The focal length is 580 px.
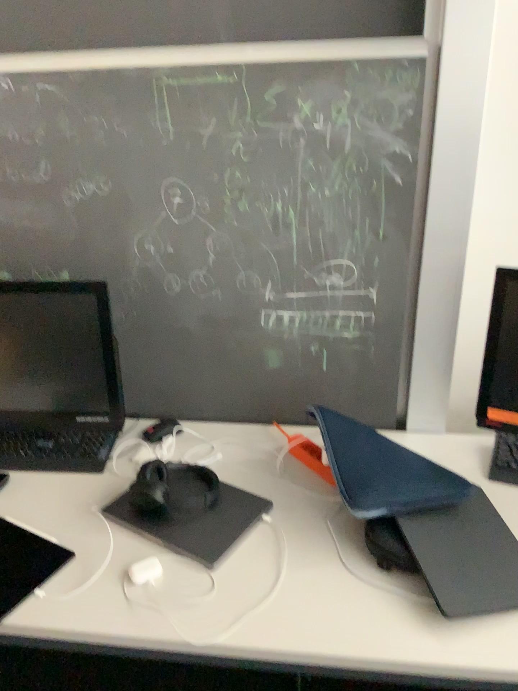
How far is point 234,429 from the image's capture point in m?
1.57

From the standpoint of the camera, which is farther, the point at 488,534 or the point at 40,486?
the point at 40,486

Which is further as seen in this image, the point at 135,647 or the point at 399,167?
the point at 399,167

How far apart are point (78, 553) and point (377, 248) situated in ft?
3.08

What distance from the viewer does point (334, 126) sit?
4.22 feet

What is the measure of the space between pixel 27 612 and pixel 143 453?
0.49 m

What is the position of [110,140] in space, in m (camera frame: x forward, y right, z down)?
(1.37, -0.35, -0.47)

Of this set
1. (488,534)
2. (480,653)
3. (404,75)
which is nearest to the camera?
(480,653)

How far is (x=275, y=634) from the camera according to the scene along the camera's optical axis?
3.21ft

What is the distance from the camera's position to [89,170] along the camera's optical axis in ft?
4.60

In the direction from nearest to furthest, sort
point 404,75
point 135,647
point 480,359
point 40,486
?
point 135,647
point 404,75
point 40,486
point 480,359

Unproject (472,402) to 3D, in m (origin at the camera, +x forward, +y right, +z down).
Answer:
(1.73, 0.64, 0.19)

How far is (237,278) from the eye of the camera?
1460mm

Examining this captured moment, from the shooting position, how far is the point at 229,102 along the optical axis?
4.26 ft

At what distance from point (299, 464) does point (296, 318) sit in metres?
0.37

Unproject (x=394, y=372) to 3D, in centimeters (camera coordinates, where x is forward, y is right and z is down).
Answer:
(151, 36, 9)

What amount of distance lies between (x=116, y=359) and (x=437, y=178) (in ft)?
3.11

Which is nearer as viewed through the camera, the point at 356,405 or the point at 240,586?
the point at 240,586

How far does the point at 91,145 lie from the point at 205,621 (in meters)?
1.07

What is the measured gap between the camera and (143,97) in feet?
4.33

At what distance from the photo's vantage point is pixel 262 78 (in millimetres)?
1271

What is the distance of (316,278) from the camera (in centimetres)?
143

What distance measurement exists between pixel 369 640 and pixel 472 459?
0.58m
